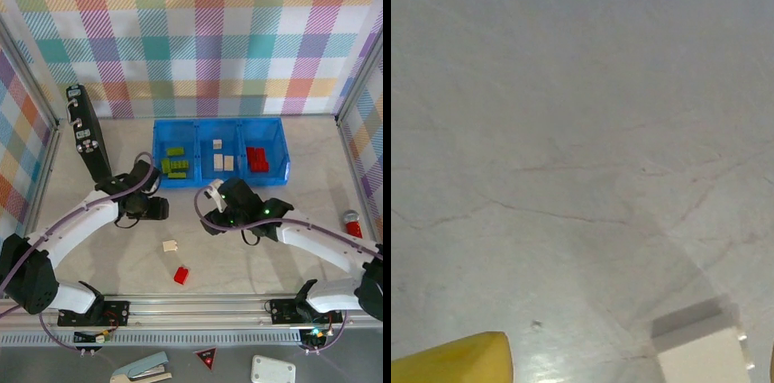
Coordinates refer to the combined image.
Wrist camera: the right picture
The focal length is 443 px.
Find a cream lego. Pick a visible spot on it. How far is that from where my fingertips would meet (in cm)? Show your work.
Where the fingertips would meet: at (641, 355), depth ≈ 9.3 cm
Cream lego: at (702, 367), depth ≈ 20.3 cm
Forward = object depth − fingertip depth = 20.3 − 9.3 = 11.0 cm
Right of the fingertips ≈ 2.9 cm
Down from the fingertips ≈ 4.7 cm
Distance = √(forward² + right² + down²) = √(11.0² + 2.9² + 4.7²) = 12.3 cm
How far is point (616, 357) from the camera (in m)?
0.212
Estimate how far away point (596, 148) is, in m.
0.199
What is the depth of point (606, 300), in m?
0.208
